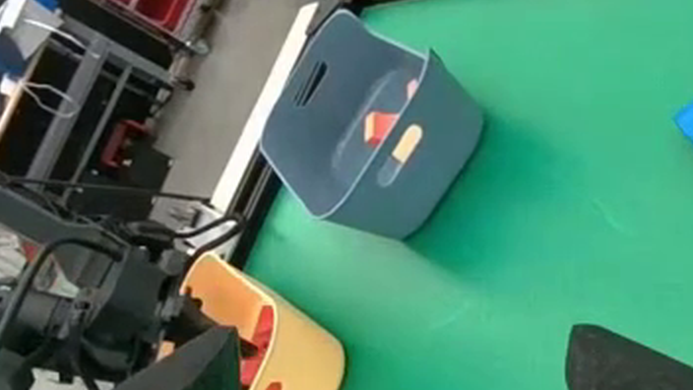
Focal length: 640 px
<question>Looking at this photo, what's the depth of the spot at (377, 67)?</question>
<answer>It's 0.58 metres away.</answer>
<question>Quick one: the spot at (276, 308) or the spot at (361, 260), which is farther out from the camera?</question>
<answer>I think the spot at (361, 260).</answer>
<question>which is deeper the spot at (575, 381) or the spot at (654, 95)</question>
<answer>The spot at (654, 95), it's more distant.</answer>
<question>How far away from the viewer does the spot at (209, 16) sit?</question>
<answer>I'd say 4.11 metres.</answer>
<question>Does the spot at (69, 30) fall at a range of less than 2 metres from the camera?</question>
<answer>No</answer>
